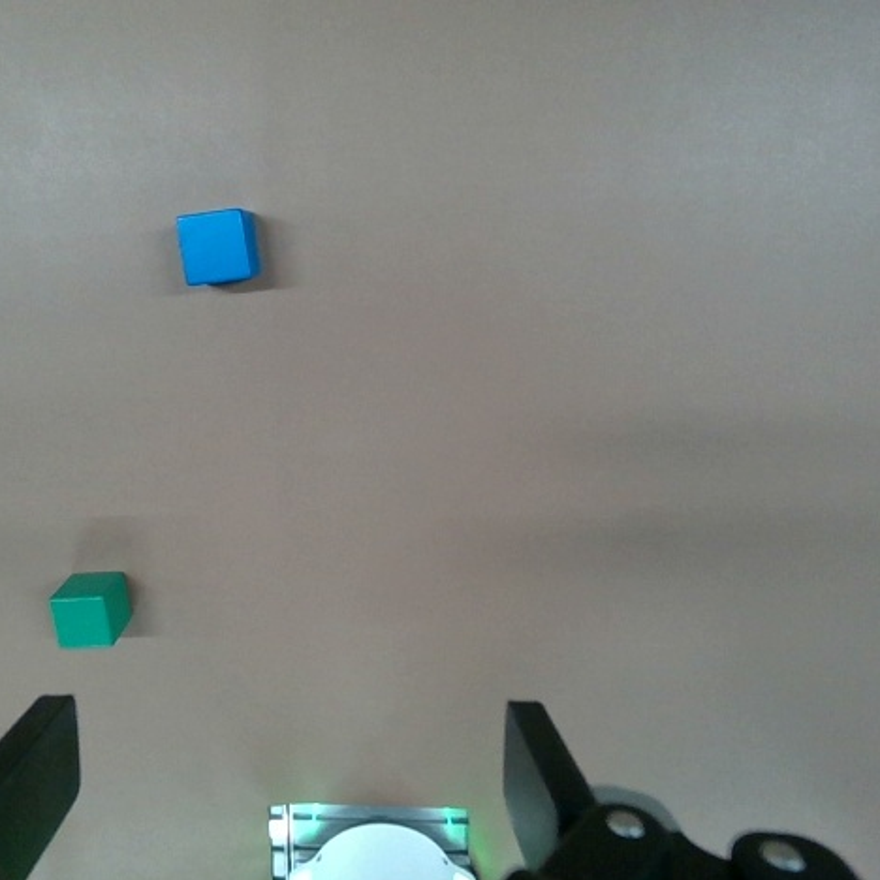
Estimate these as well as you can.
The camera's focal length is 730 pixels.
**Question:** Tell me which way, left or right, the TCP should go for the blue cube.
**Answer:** left

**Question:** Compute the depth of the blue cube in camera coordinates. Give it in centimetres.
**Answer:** 52.7

